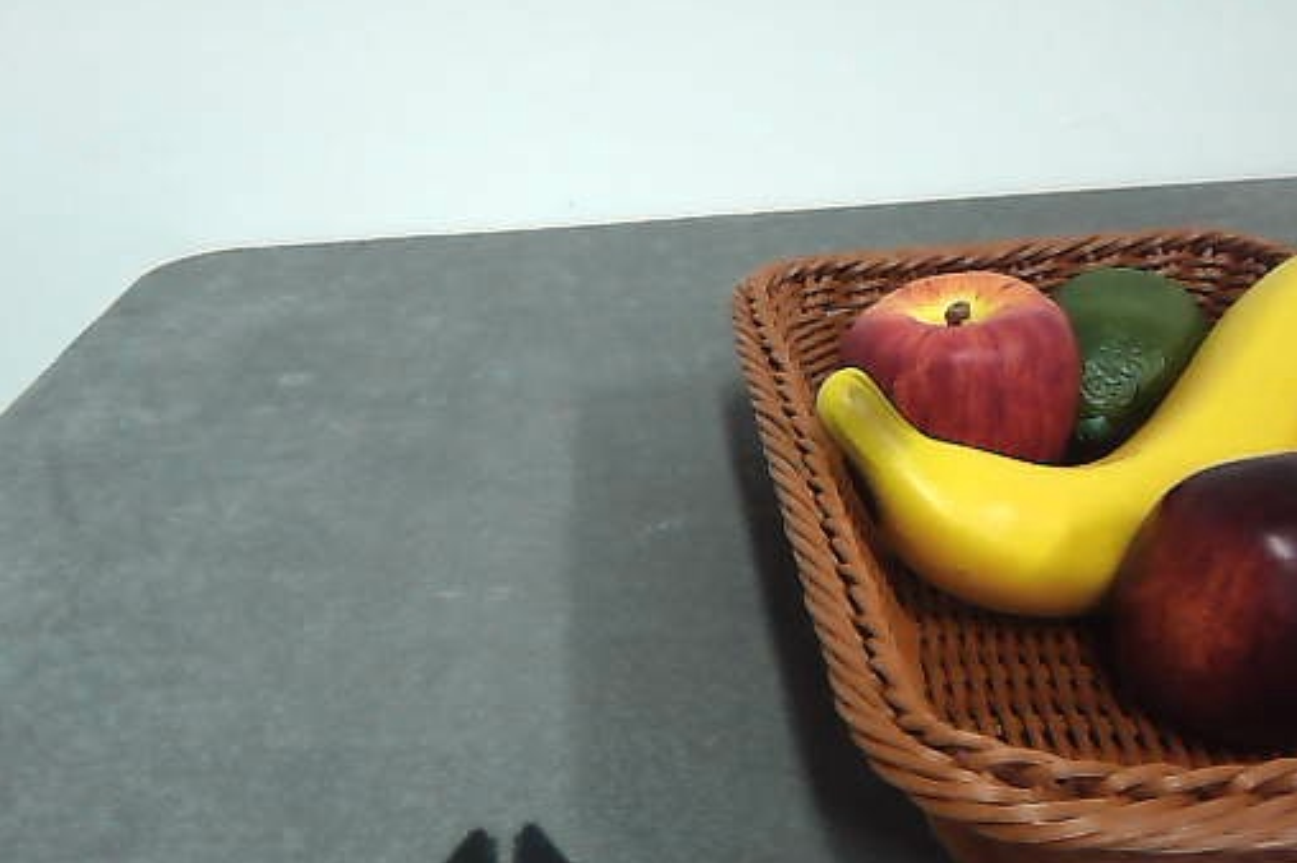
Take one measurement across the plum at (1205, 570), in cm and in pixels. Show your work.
Real size ≈ 6.1 cm
Opposite edges: (1205, 473), (1205, 739)
Apparent size = 739 - 473 = 266 px
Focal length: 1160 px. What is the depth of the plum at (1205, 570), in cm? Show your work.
Distance = focal length × real size / apparent size = 1160 × 6.1 / 266 = 26.6 cm
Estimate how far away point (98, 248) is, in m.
0.72
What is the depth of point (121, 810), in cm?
30.2
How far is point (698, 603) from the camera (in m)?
0.36
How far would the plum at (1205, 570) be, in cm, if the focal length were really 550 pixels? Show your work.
Distance = focal length × real size / apparent size = 550 × 6.1 / 266 = 12.6 cm
